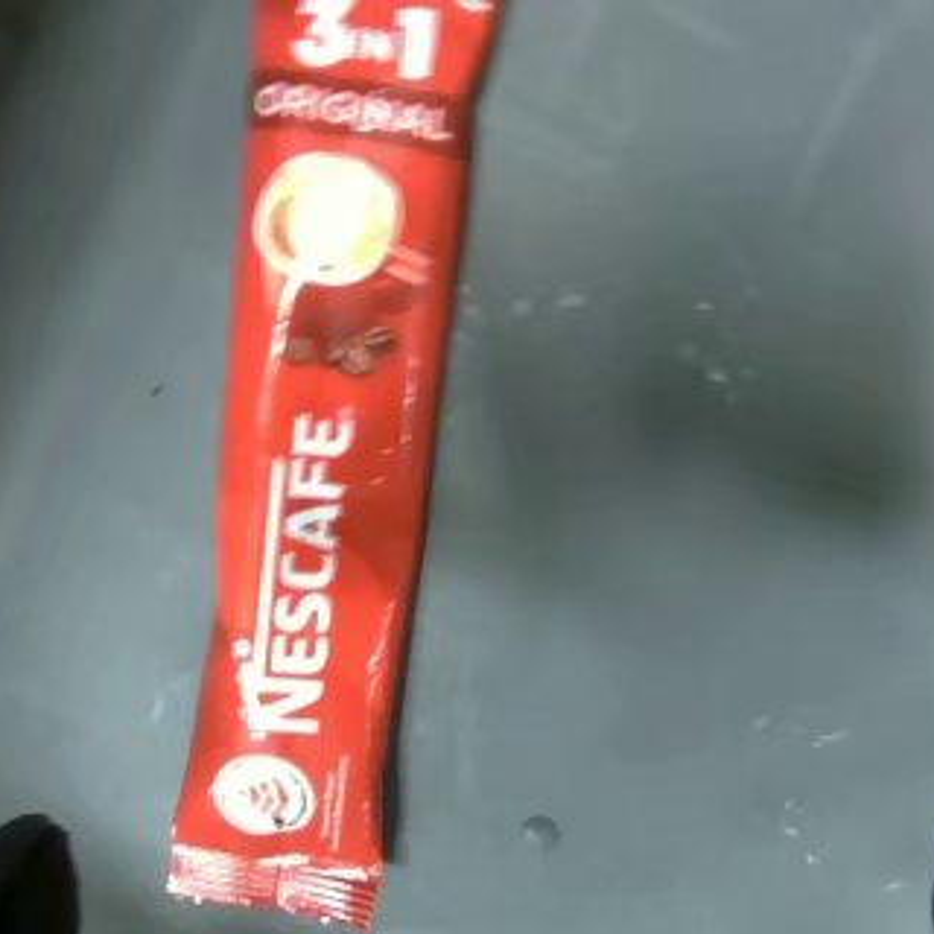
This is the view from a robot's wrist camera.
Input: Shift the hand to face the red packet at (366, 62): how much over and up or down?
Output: Left: 0.017 metres, up: 0.073 metres
